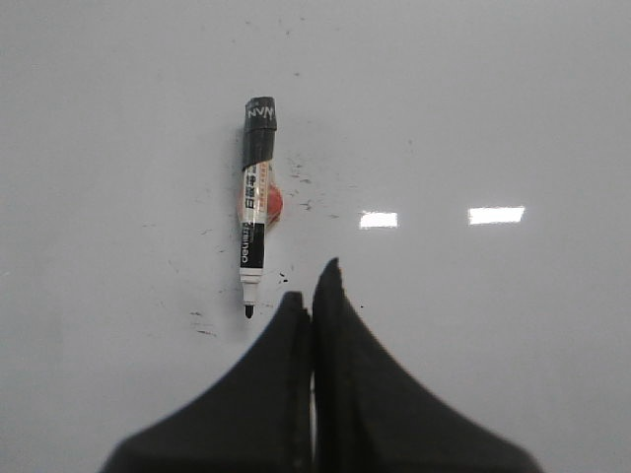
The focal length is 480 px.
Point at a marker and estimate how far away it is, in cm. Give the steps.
Location: (259, 128)
Endpoints: (245, 306), (262, 97)
Span in the image = √((262 - 245)² + (306 - 97)²) = 210 px
True span ≈ 13.2 cm
Depth = focal length × true span / span in the image = 480 × 13.2 / 210 = 30.2 cm
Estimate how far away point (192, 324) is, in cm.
32.1
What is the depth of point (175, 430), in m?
0.061
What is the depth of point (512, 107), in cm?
33.0
